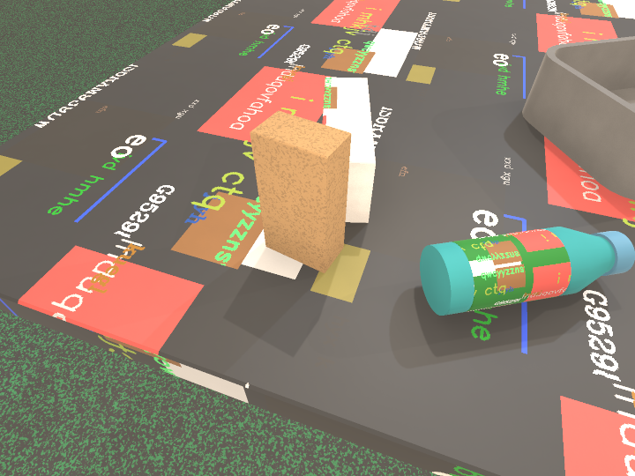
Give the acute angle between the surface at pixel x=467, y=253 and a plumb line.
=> 89 degrees.
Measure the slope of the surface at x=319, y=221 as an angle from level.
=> 90 degrees.
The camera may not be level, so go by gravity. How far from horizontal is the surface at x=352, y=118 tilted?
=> 0 degrees.
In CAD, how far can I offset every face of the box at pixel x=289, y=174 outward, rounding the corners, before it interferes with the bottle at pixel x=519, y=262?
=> 58 millimeters.
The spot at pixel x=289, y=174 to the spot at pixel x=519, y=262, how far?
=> 151 millimeters.
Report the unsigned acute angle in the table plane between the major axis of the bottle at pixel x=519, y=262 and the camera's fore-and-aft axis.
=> 79 degrees.
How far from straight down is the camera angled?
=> 44 degrees.
